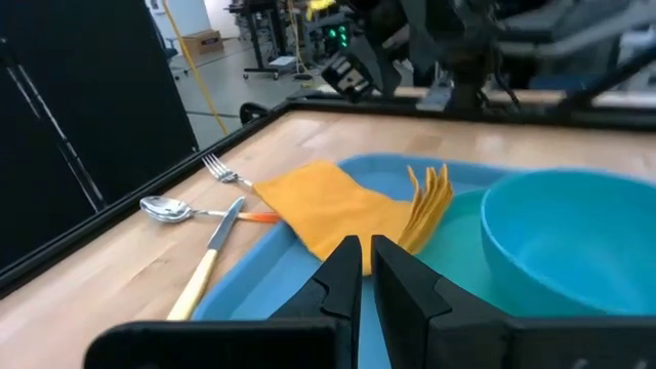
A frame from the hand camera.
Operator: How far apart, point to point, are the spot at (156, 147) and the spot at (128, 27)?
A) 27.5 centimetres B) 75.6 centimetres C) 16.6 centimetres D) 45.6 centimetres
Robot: B
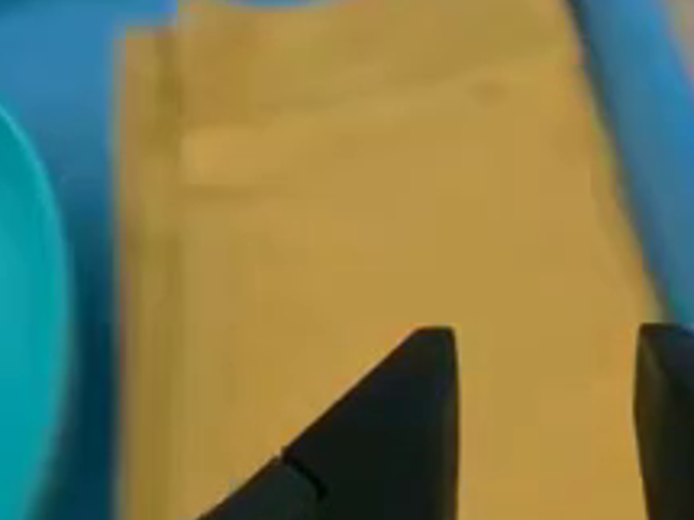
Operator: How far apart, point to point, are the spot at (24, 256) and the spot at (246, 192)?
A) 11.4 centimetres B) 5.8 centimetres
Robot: B
